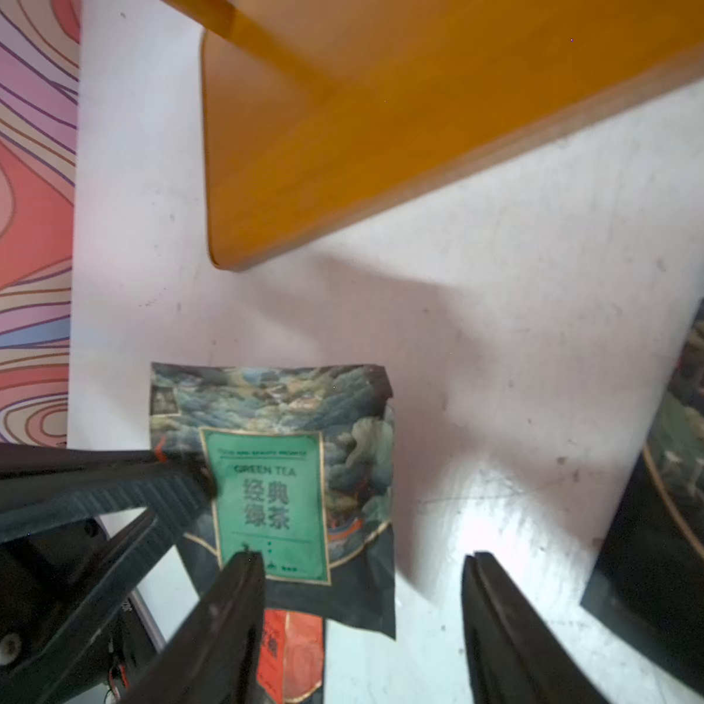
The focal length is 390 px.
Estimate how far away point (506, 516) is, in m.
0.121
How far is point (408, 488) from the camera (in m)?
0.146
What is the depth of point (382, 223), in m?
0.152
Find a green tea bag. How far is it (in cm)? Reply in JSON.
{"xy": [290, 488], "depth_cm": 12.1}
